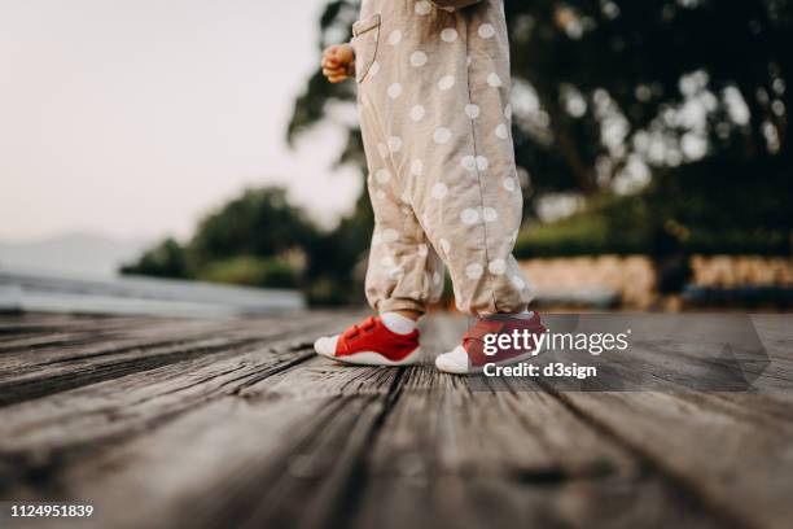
(1) What's the minimum gripper opening that fits around the red sneaker at (502, 355) in cm?
Solution: Approximately 6 cm
(2) Give me the longest visible dimension of the shoe sole at (500, 363). Use cm.
Solution: Approximately 12 cm
(3) Longest visible extent of the red sneaker at (502, 355) in cm?
Solution: Approximately 13 cm
(4) Taking depth into account, what's the distance between the shoe sole at (500, 363) and the red sneaker at (502, 355) in cm?
Solution: Approximately 1 cm
